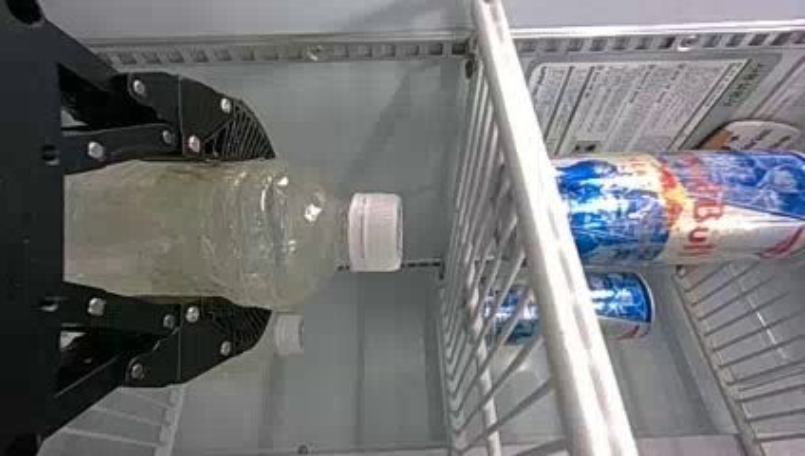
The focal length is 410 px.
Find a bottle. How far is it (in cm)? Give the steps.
Pixel: (236, 232)
Endpoints: (233, 164), (233, 301)
Size in pixels = 301 - 164 = 137 px
Physical size ~ 4.8 cm
Depth = focal length * physical size / size in pixels = 410 * 4.8 / 137 = 14.4 cm
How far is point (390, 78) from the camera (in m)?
0.266
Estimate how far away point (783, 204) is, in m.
0.173
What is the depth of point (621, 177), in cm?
17.6
